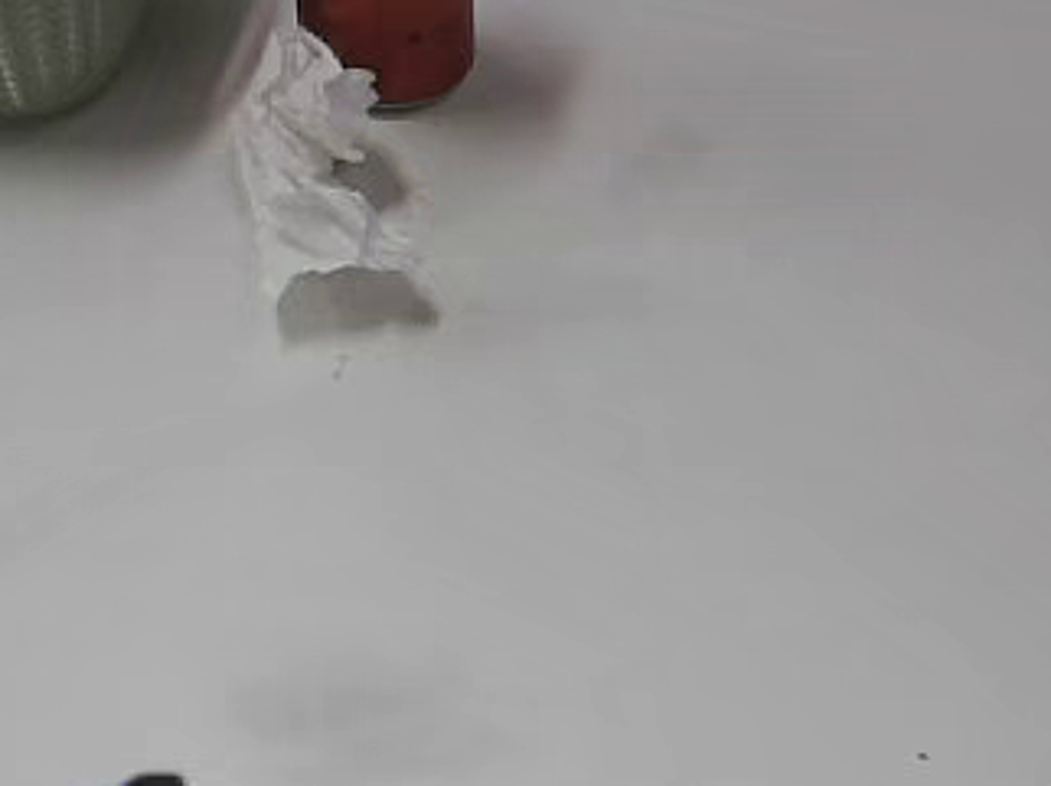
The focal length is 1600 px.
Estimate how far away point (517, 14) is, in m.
0.546
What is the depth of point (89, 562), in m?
0.404
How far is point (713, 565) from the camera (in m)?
0.416
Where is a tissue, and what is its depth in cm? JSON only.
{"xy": [305, 109], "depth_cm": 46.4}
